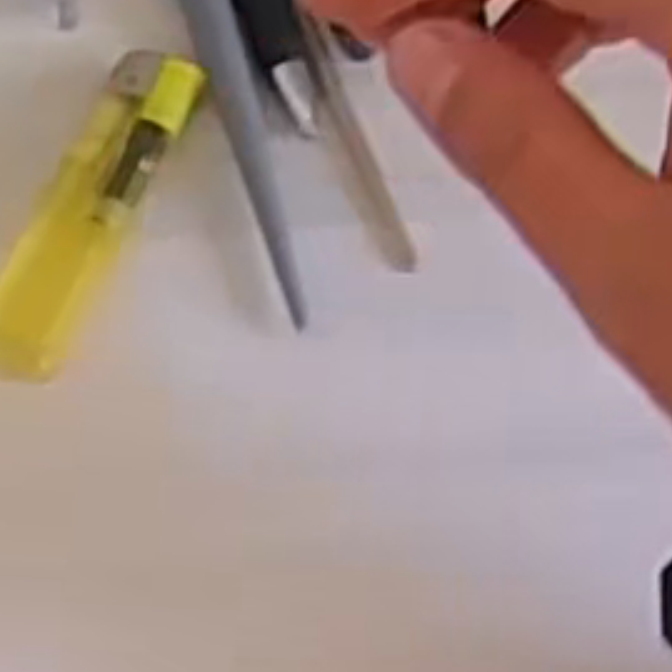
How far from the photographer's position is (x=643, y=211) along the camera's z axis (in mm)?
218

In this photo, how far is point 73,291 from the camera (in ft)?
1.092

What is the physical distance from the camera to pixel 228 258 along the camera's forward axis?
0.344 metres

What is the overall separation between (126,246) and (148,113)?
0.095ft

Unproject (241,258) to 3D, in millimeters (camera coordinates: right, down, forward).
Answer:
(-20, -16, 343)

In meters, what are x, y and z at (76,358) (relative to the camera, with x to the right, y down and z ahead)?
(-0.053, 0.005, 0.339)

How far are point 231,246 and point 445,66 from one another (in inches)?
4.60

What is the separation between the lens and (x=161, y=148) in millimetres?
348

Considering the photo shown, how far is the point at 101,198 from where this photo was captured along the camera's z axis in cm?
34.2

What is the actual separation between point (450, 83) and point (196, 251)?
120mm

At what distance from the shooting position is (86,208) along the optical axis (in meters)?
0.340

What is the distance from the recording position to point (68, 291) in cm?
33.3

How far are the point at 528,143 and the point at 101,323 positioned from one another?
138mm

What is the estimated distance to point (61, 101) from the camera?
0.358m

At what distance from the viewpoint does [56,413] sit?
1.104ft

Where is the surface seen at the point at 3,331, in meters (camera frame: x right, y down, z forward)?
(-0.066, -0.001, 0.327)
